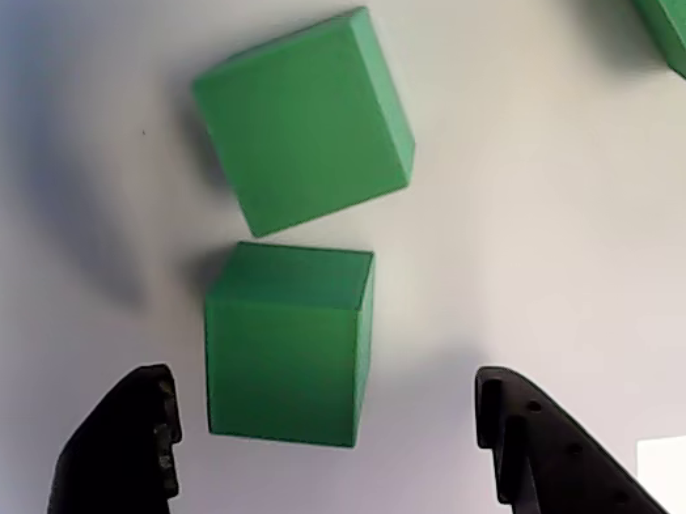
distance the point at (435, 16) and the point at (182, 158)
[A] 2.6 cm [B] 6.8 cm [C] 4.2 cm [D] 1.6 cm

C

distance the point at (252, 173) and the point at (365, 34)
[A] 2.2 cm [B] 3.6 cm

A

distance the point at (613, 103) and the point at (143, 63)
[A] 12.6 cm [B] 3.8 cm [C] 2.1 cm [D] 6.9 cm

D

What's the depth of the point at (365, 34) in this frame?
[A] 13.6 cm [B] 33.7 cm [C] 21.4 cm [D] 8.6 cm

D

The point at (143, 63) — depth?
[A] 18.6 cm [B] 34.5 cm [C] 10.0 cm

C

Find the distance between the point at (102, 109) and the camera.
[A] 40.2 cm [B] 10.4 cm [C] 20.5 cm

B

